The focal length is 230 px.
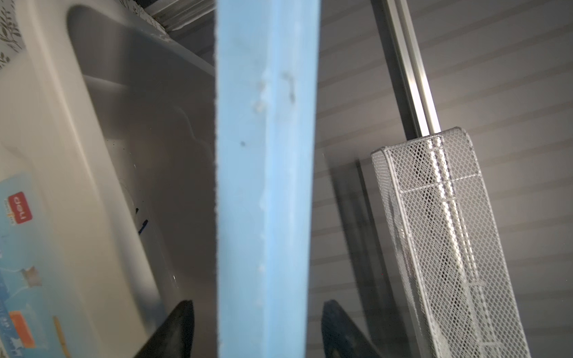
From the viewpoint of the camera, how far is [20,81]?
0.09m

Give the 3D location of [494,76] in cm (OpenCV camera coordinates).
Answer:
(35.8, -16.6, 44.9)

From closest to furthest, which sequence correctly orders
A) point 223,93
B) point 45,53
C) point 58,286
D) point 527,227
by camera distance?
point 223,93 → point 45,53 → point 58,286 → point 527,227

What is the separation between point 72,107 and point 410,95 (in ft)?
1.62

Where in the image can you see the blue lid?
(265,195)

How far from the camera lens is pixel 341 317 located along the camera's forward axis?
8.5 cm

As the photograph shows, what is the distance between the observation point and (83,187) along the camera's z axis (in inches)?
3.40

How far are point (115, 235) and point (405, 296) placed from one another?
1.747 ft

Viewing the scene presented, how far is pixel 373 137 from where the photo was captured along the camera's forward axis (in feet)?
1.58

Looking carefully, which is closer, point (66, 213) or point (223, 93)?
point (223, 93)

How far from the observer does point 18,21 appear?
0.08m

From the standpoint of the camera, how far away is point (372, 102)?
0.48 m

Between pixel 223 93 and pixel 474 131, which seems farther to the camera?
pixel 474 131

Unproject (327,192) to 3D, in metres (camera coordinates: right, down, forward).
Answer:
(0.082, 0.027, 0.501)

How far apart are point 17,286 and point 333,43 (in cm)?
55.5

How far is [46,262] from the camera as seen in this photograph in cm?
11.2

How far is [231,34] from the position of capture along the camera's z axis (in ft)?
0.15
